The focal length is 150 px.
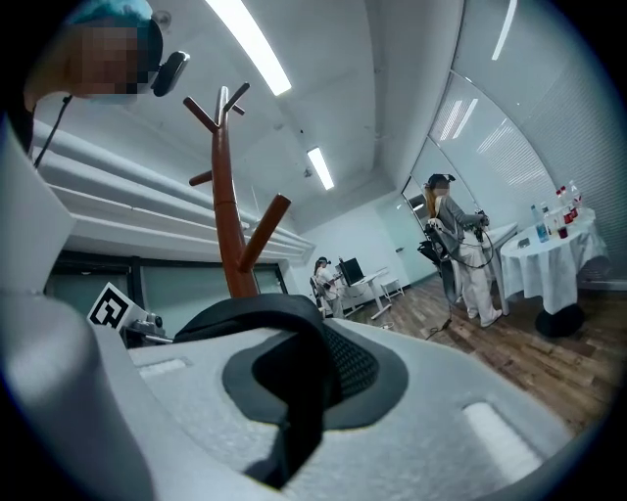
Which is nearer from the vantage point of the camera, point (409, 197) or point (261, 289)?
point (261, 289)

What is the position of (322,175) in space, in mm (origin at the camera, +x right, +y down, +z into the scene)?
(148, -1391, 2677)

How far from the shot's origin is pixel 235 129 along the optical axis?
1684 millimetres

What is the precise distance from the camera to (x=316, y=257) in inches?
168.03

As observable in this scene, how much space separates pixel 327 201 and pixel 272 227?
447.9cm

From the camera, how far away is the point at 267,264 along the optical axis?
10.142 feet

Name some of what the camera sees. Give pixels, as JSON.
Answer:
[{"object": "cloth", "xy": [551, 262]}]

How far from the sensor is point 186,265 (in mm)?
1467

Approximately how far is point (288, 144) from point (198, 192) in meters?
1.99

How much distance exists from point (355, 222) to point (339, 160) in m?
1.69

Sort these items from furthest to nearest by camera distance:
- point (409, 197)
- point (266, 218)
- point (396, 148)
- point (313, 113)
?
point (409, 197)
point (396, 148)
point (313, 113)
point (266, 218)

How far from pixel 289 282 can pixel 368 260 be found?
2.12 meters

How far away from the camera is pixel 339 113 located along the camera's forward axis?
6.828ft

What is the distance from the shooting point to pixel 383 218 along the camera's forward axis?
3806 millimetres

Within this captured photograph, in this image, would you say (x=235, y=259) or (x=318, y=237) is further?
(x=318, y=237)

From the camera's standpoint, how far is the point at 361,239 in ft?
12.90

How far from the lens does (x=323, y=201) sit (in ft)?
14.46

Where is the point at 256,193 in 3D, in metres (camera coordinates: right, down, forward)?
(-1.302, -1.209, 3.035)
